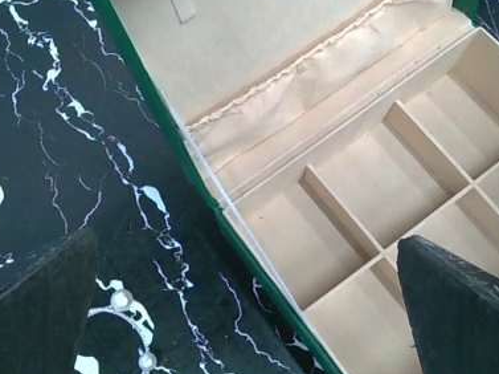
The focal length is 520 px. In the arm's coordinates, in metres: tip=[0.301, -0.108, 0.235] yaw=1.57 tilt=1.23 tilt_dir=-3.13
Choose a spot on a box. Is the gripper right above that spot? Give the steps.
Box: pixel (287, 4)
Where the gripper would land: (261, 323)
Error right in the picture ~ 0.015 m
Error up in the picture ~ 0.148 m
Picture right, in the arm's axes = (cos(yaw), sin(yaw)) = (cos(1.57), sin(1.57)) = (0.001, 1.000)
Picture up, in the arm's axes = (-sin(yaw), cos(yaw)) = (-1.000, 0.001)
Move = error right * picture right + error up * picture up = 0.015 * (0.001, 1.000) + 0.148 * (-1.000, 0.001) = (-0.148, 0.015) m
Goal = tip + move = (0.301, -0.108) + (-0.148, 0.015) = (0.153, -0.093) m
Length of the move = sqrt((-0.148)**2 + 0.015**2) = 0.149 m
Lined up (within 0.02 m)? 0.149 >= 0.02, so no
